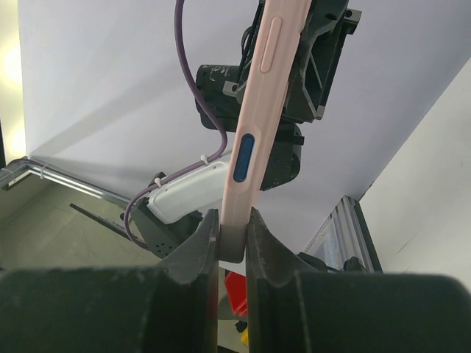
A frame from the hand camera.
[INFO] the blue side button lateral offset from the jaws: right by 6 mm
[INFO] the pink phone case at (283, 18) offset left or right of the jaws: right by 16 mm
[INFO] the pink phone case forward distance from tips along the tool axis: 17 mm
